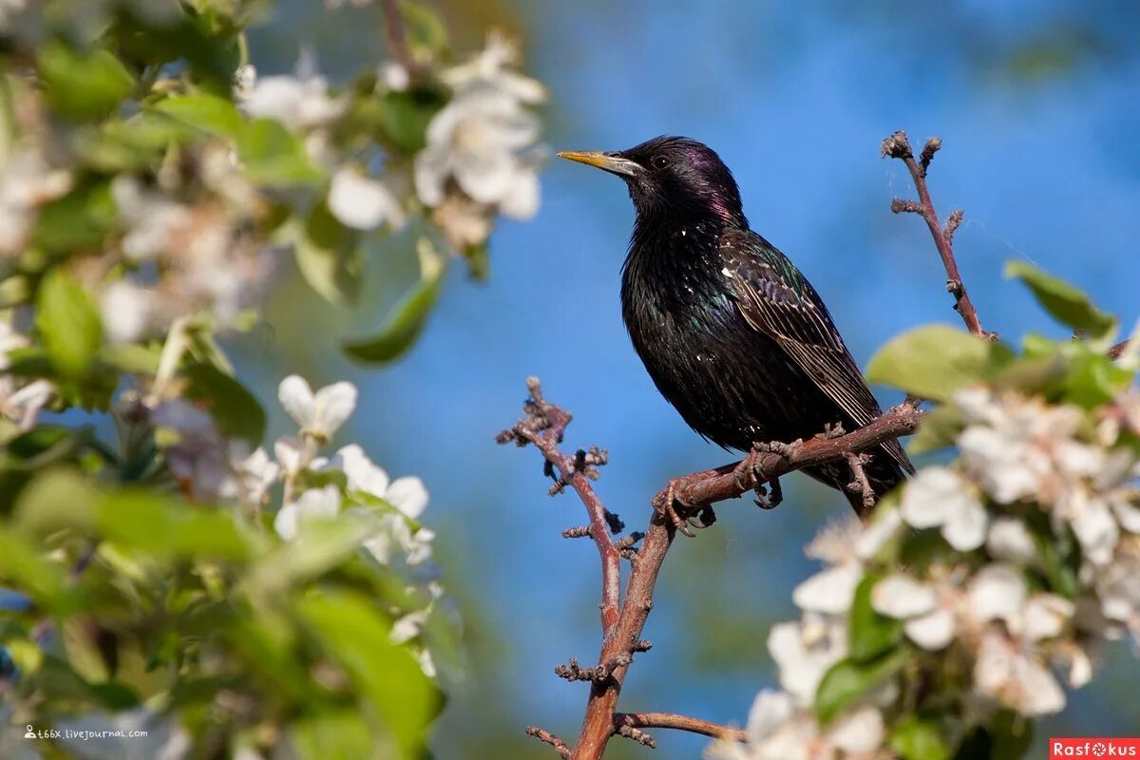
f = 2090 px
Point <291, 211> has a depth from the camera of 57.0 centimeters.
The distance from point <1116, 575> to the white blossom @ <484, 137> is 20.8 centimeters.
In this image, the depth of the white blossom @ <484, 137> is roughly 56.6 centimeters.
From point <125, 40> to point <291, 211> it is 7.4 centimeters.
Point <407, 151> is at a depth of 56.8 centimeters.
